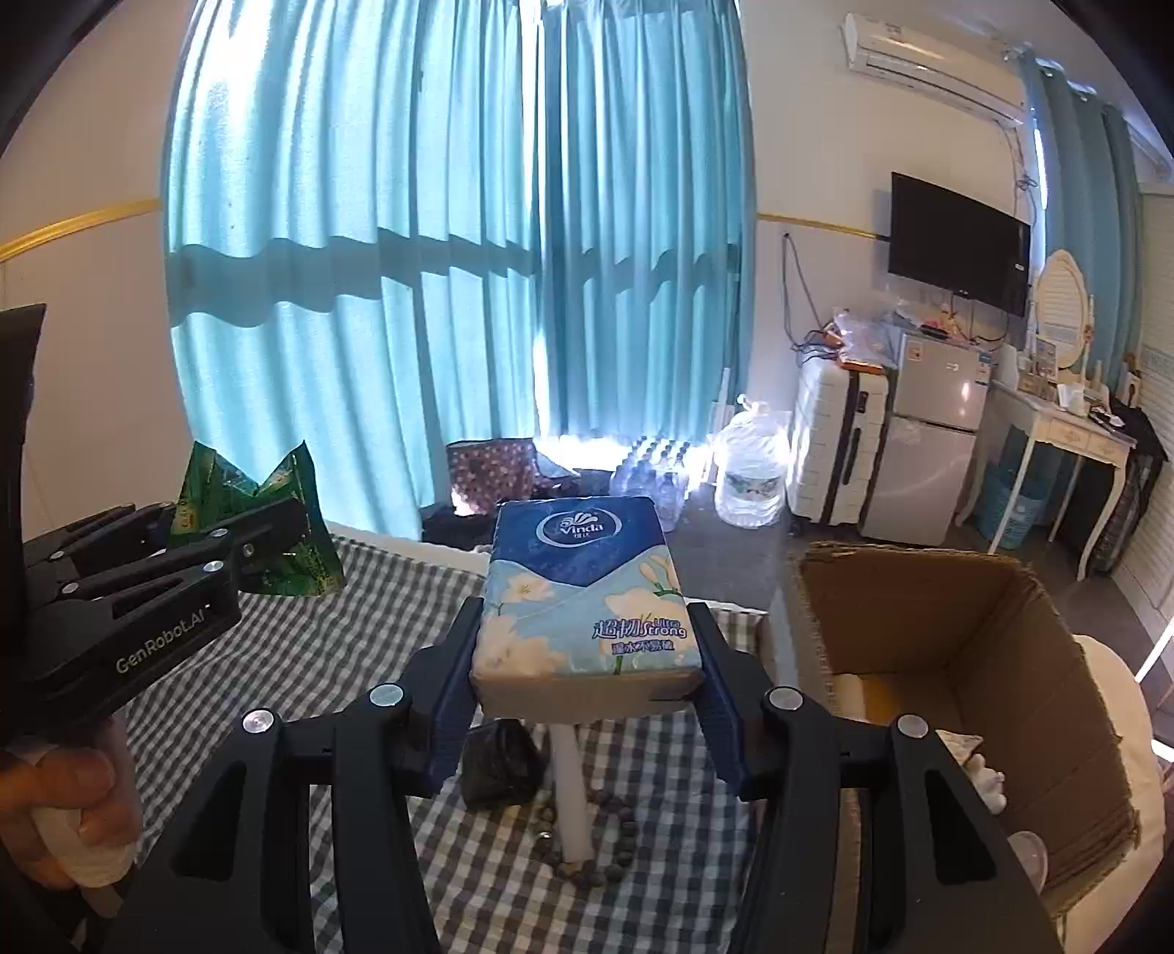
1. To grasp the tissue pack at (585, 634), what opening width is needed?
49 millimeters
2. Can you tell how far the cardboard box at (952, 637) is from the camera?
289 millimeters
